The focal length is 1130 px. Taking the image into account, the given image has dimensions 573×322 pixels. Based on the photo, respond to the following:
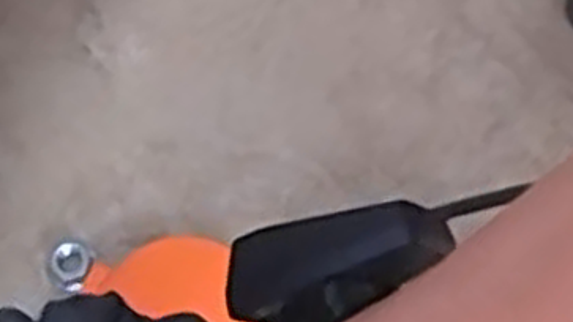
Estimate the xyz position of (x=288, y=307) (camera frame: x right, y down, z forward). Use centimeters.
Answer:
(0.0, 4.6, 35.4)

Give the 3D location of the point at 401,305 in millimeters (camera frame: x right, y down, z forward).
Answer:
(29, 37, 289)

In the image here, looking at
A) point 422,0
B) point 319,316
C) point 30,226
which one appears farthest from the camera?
point 422,0

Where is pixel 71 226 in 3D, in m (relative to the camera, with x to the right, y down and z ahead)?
(-0.116, 0.036, 0.610)

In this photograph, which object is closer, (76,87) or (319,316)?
(319,316)

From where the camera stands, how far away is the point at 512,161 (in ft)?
2.092

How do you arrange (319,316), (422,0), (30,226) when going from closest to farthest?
(319,316) → (30,226) → (422,0)

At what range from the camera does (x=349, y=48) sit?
0.653 m

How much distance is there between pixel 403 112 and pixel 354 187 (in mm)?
52

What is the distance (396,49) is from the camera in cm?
65.5

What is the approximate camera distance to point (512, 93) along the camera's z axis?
0.643m

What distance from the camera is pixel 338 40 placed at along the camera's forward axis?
25.80 inches

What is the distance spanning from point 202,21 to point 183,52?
0.076 feet

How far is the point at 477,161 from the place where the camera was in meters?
0.632

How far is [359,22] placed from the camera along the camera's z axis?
0.660 meters

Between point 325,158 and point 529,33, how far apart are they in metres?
0.142

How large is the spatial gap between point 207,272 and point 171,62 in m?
0.136

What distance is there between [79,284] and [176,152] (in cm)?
9.0

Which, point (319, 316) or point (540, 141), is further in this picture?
point (540, 141)

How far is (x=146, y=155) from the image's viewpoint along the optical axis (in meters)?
0.619

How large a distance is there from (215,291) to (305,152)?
103 millimetres

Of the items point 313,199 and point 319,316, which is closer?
point 319,316

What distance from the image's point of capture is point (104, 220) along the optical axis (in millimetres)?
613
